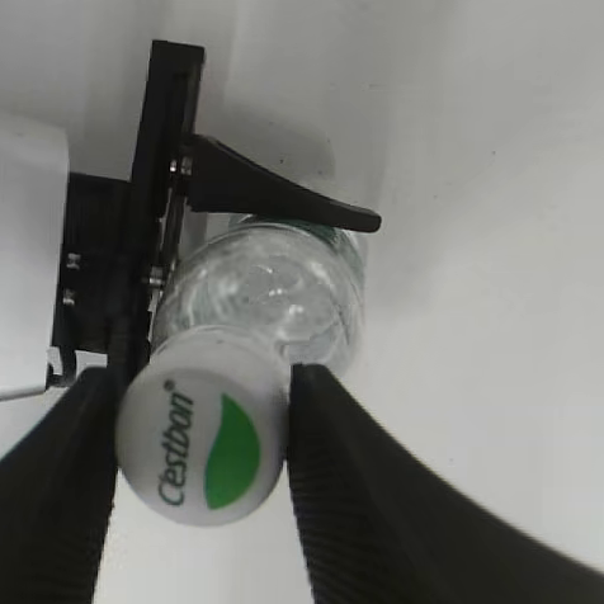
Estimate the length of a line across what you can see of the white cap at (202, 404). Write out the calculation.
Actual size ≈ 3.9 cm
Edges: (197, 524), (206, 328)
Size in the image = √((206 - 197)² + (524 - 328)²) = 196 px
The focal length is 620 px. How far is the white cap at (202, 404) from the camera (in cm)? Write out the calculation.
Distance from the camera = focal length × actual size / size in the image = 620 × 3.9 / 196 = 12.3 cm
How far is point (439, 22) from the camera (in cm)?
26.9
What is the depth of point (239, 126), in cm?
29.8
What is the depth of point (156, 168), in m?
0.236
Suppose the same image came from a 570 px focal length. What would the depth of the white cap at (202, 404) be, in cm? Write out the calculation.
Distance from the camera = focal length × actual size / size in the image = 570 × 3.9 / 196 = 11.3 cm
